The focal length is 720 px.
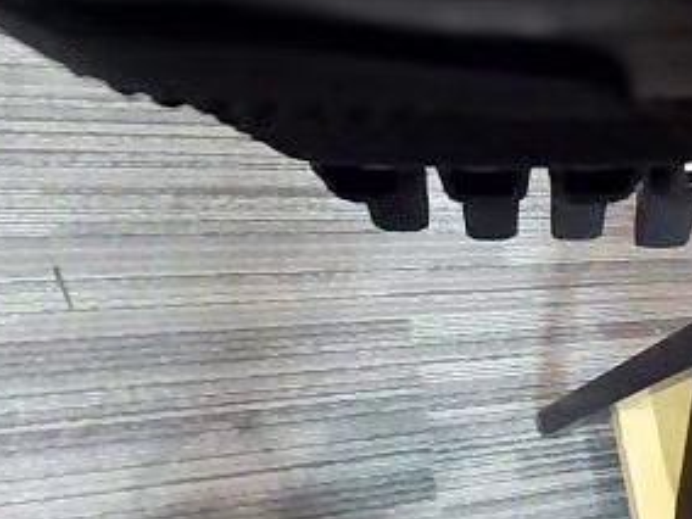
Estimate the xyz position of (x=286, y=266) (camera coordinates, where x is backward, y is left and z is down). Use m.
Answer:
(-0.563, 0.042, 0.006)

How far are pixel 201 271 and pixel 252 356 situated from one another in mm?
70

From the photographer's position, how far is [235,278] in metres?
0.559

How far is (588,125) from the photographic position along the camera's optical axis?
6.0 cm

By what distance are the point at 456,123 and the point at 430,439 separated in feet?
1.625

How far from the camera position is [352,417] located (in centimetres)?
53.7

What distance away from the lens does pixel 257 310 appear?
1.816 feet

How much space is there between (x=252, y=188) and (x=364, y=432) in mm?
197

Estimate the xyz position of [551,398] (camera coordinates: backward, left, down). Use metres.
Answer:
(-0.550, -0.158, 0.110)

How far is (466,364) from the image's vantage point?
1.813ft

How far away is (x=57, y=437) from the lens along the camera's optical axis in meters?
0.531

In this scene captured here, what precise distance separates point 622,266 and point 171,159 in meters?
0.357

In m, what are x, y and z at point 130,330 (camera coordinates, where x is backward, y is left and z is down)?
(-0.548, 0.141, 0.050)

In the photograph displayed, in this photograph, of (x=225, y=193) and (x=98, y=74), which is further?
(x=225, y=193)

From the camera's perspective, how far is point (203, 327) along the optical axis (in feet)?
1.801

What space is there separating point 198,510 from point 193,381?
3.41 inches

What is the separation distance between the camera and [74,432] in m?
0.531

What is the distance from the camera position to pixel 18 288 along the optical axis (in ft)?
1.812

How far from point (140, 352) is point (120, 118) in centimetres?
16.8

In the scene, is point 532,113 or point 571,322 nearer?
point 532,113

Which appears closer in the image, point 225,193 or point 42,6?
point 42,6
